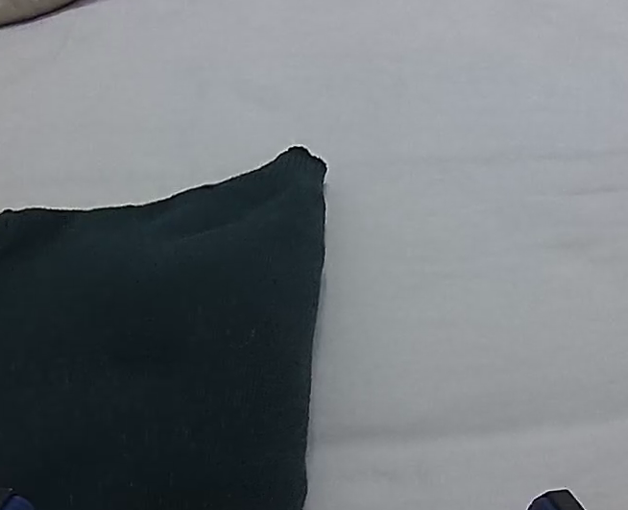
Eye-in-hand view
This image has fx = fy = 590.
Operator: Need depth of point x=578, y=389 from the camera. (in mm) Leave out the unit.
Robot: 278
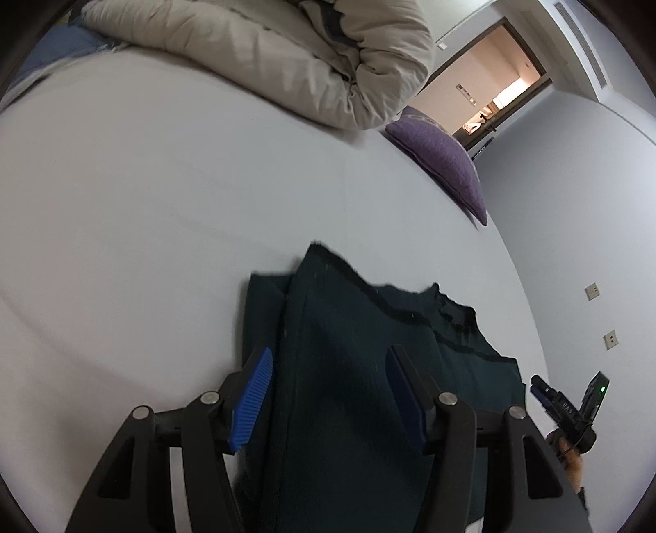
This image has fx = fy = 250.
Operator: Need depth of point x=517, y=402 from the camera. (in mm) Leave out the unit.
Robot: 319
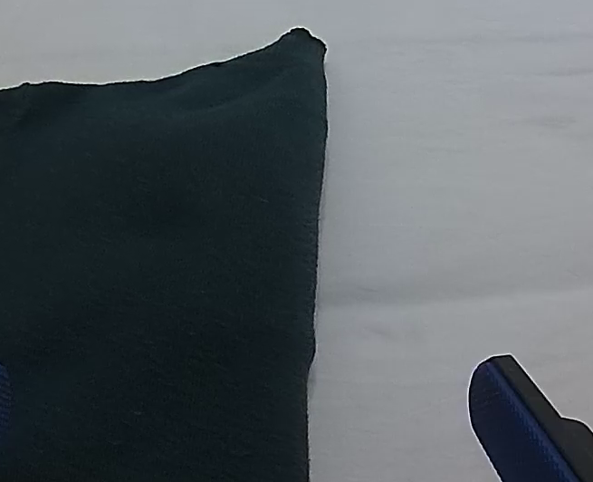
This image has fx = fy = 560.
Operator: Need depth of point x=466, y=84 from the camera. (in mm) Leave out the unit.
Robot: 379
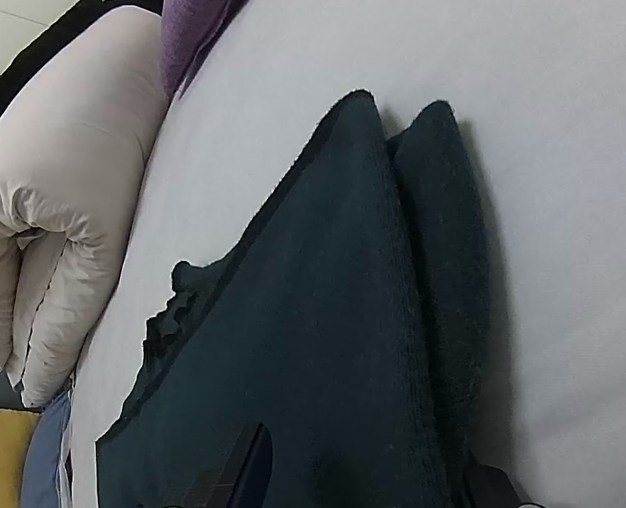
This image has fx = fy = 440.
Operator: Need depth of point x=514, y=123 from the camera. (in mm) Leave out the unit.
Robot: 119
